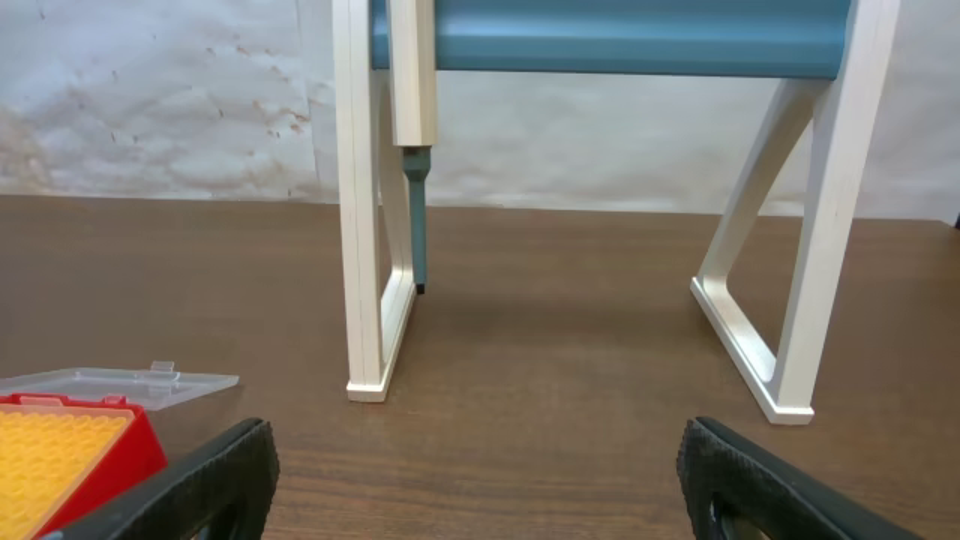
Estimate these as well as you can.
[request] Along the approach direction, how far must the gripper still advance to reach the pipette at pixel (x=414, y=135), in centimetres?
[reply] 18.6
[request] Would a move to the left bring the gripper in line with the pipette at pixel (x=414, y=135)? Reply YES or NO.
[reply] YES
